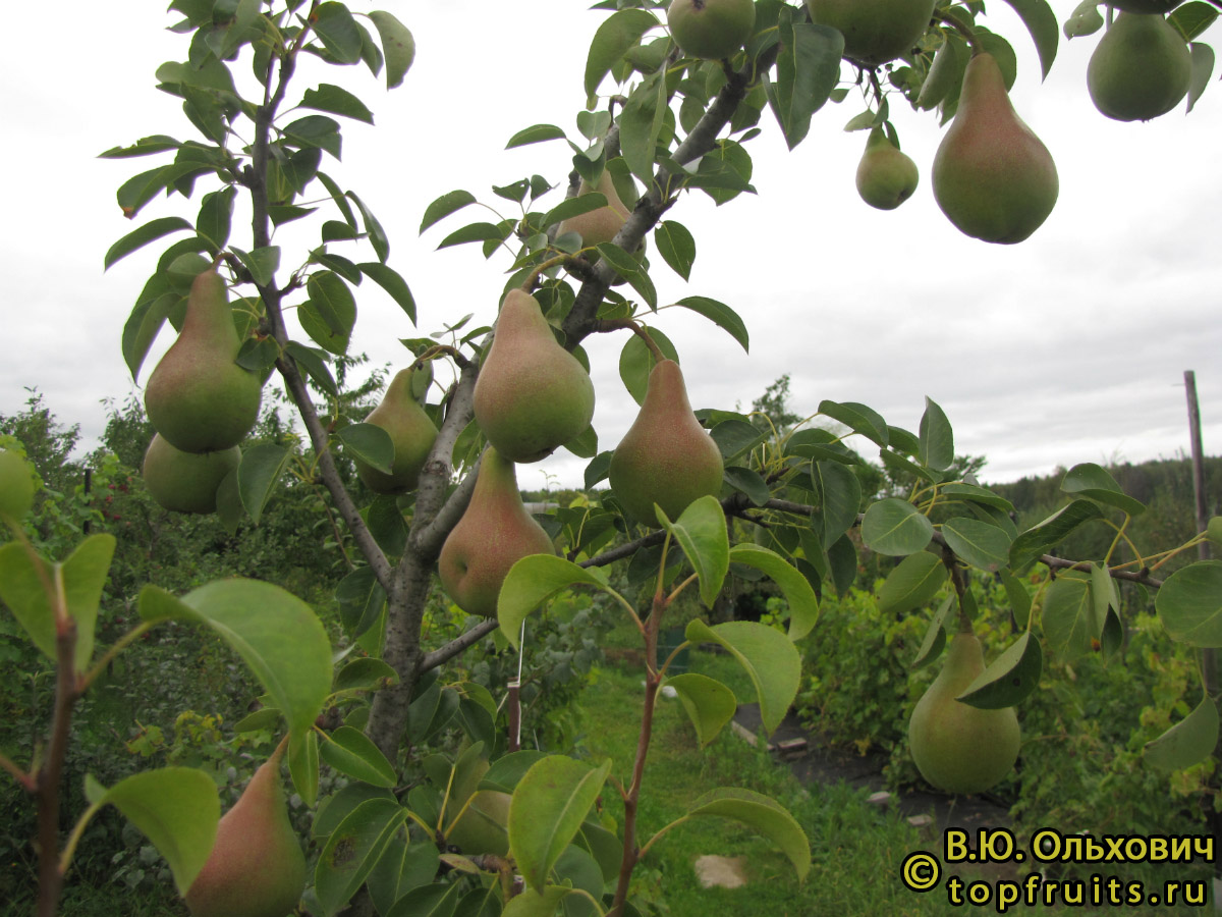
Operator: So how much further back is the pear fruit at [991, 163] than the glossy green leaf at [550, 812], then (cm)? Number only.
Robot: 16.5
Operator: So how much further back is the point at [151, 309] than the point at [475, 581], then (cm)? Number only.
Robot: 8.8
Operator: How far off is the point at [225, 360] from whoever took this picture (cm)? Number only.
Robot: 62.3
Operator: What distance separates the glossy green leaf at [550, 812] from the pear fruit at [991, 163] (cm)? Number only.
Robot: 44.5
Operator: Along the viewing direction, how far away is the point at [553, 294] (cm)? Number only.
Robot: 69.3
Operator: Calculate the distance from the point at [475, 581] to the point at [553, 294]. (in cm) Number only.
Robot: 23.4
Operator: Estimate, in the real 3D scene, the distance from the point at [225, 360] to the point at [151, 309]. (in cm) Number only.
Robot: 8.3
